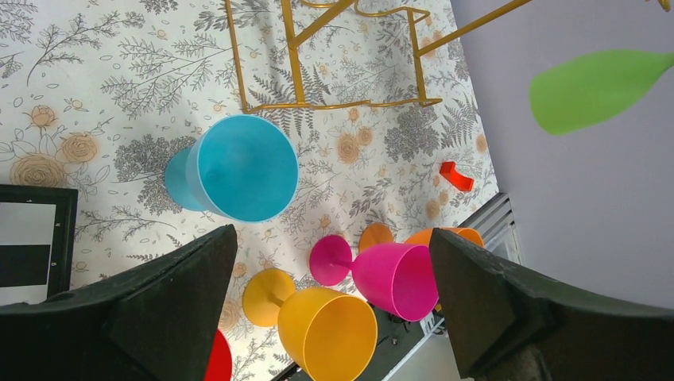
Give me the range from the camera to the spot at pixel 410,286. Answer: Approx. 40.7 cm.
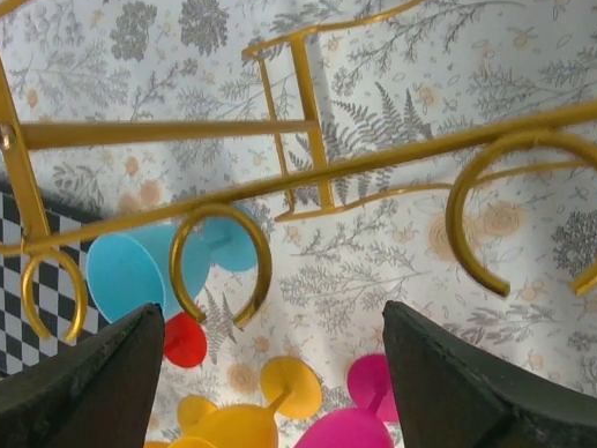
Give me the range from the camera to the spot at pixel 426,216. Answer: Approx. 45.0 cm.
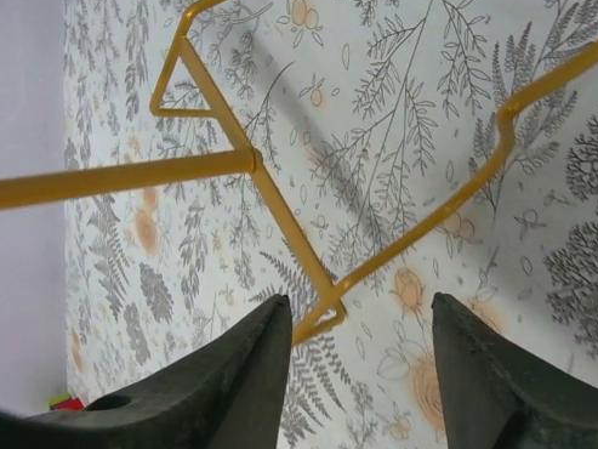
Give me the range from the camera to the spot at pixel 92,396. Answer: Approx. 75.3 cm.
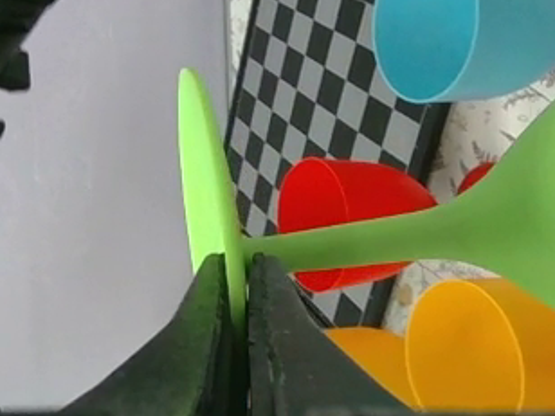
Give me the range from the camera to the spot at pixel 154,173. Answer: Approx. 98.9 cm.
